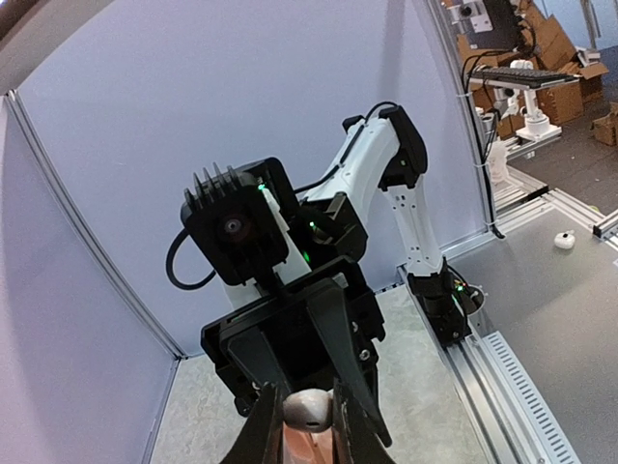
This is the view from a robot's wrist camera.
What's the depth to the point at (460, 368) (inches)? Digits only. 21
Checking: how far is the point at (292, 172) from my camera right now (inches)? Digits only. 29
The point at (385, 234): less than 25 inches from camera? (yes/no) No
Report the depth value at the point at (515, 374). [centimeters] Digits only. 46
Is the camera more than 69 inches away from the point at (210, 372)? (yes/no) No
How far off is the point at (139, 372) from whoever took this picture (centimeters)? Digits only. 77
